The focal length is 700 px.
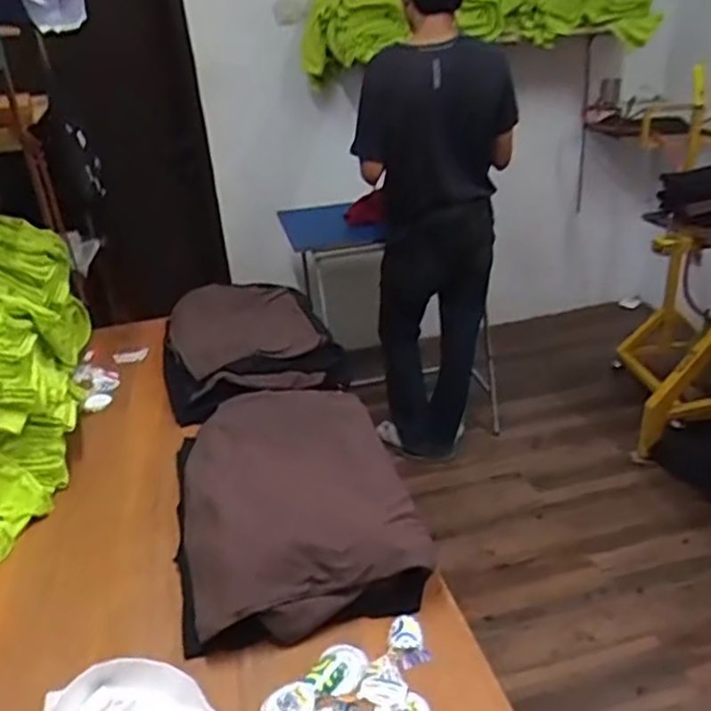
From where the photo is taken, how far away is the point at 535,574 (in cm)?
212.1

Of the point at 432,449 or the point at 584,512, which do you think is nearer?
the point at 584,512

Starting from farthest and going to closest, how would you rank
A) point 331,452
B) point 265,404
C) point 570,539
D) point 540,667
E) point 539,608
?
point 570,539 → point 539,608 → point 540,667 → point 265,404 → point 331,452

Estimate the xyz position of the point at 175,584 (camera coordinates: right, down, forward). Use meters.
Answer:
(-0.259, 0.328, 1.006)

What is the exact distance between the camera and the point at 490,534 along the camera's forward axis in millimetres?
2258

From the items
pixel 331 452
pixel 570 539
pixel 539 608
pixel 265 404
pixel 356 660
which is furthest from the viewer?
pixel 570 539

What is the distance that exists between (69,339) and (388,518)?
0.994 metres

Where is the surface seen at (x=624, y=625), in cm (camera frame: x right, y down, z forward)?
(73.4, 73.9, 191.4)

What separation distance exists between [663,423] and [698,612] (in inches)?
34.58

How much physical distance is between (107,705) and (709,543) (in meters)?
2.011

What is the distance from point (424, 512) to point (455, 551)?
0.168 metres

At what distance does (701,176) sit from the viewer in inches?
95.45

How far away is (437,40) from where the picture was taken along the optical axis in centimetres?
202.2

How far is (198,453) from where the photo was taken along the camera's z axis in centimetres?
123.5

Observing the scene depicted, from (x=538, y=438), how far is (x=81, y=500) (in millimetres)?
1980

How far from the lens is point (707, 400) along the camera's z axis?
104.56 inches

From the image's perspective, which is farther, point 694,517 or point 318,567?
point 694,517

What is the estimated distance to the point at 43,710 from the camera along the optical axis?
79.4 cm

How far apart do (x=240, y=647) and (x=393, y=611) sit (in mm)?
207

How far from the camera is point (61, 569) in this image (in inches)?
40.61

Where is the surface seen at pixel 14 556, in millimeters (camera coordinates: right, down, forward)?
(-526, 310, 1081)

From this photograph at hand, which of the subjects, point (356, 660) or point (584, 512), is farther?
point (584, 512)

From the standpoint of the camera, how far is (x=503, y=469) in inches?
101.83
